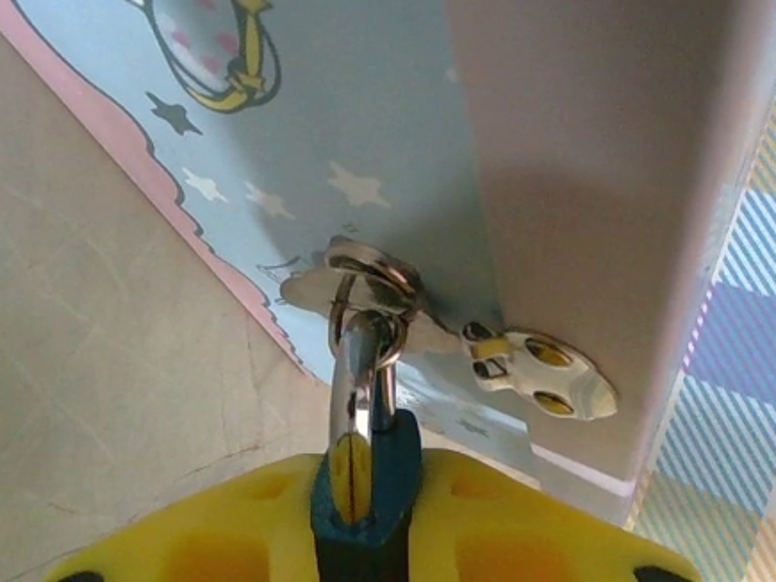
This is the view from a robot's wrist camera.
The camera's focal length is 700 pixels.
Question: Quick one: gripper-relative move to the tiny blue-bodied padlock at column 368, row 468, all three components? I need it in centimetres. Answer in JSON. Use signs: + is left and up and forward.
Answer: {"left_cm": 0.0, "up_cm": 1.8, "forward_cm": -1.4}

